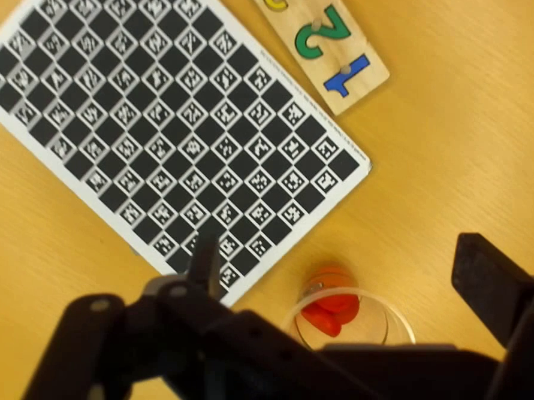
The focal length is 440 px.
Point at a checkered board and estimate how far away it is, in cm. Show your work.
Position in the image: (121, 74)
Edges: (83, 201), (247, 31)
Span in the image = √((247 - 83)² + (201 - 31)²) = 236 px
Actual span ≈ 20.0 cm
Depth = focal length · actual span / span in the image = 440 · 20.0 / 236 = 37.3 cm
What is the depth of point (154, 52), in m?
0.360
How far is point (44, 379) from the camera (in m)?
0.084
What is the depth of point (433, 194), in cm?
37.5
